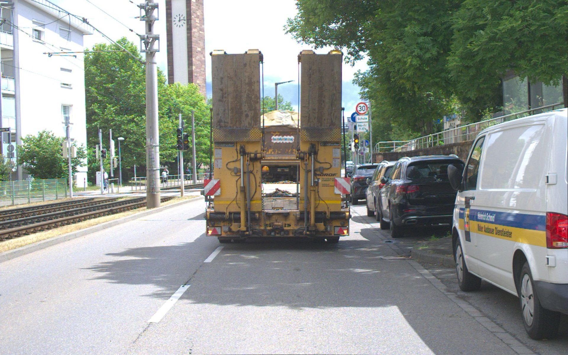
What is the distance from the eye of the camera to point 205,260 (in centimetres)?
1676

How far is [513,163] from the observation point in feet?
31.5

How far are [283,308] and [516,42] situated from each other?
4.25 m

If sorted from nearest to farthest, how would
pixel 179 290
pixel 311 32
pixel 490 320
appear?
1. pixel 490 320
2. pixel 179 290
3. pixel 311 32

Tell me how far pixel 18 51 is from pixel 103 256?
5489 centimetres

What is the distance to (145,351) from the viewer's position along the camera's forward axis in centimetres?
842

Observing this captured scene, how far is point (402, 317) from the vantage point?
33.6ft

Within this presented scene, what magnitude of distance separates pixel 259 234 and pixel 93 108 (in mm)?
63991

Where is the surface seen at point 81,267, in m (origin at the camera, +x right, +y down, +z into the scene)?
(-3.04, 1.42, 15.37)

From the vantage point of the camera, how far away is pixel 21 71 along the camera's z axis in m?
70.1

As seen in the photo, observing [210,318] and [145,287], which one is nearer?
[210,318]

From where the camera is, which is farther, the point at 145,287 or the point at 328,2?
the point at 328,2

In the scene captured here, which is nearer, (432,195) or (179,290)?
(179,290)

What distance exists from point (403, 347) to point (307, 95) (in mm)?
9080

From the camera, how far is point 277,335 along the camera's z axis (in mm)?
9242

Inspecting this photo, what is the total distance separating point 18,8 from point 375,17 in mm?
57180

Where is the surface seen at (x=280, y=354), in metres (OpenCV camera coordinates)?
(-0.02, 1.46, 8.26)

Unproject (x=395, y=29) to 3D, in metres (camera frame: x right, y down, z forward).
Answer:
(1.76, -2.24, 15.81)

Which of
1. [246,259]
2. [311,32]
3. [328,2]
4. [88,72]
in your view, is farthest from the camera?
[88,72]

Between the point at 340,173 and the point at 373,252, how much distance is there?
1.57 m

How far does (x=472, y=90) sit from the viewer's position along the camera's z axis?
12822 mm

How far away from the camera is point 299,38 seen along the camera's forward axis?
1997 cm

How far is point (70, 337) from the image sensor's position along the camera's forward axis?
910 centimetres
